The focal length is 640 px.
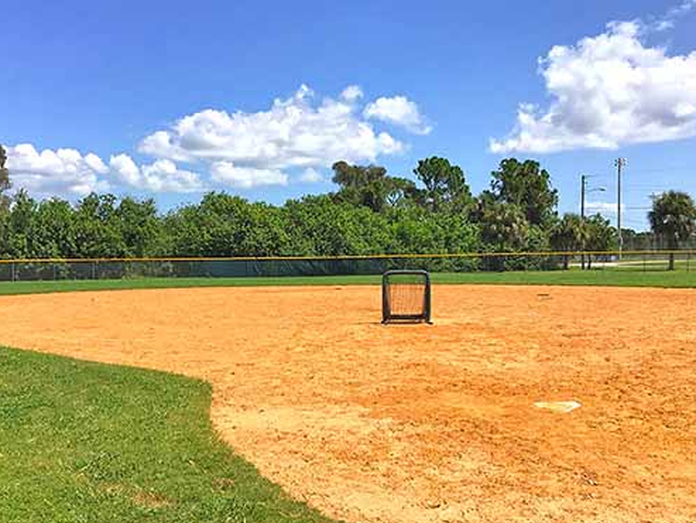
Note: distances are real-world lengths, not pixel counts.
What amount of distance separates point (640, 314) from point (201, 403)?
494 inches

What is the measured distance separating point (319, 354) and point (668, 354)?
17.8 ft

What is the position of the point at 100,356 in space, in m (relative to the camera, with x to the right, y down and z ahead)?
(-4.02, 1.55, 10.30)

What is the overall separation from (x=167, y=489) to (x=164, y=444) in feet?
3.73

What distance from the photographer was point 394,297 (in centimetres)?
2073

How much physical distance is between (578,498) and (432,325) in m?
9.65

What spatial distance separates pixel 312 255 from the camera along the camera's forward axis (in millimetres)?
44106

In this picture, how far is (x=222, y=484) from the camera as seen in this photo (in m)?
4.66

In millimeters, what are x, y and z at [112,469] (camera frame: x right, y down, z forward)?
(-1801, 1592, 4826)

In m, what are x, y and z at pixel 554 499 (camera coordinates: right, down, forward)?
(1.42, 1.64, 4.49)

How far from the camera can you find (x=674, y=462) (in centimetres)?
528

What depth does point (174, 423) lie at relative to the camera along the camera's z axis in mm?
6234

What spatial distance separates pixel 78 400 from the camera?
7.07 meters

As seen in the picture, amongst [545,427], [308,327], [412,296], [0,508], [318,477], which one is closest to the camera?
[0,508]

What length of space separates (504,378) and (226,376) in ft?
12.2

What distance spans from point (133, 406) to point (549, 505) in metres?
4.44

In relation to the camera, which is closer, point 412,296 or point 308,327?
point 308,327

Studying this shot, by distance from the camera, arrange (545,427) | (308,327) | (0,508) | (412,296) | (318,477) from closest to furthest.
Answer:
1. (0,508)
2. (318,477)
3. (545,427)
4. (308,327)
5. (412,296)

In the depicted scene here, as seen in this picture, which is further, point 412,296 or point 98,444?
point 412,296

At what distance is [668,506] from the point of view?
14.4 feet

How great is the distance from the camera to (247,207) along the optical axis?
1864 inches

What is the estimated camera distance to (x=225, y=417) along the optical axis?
6.65 meters

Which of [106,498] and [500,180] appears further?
[500,180]
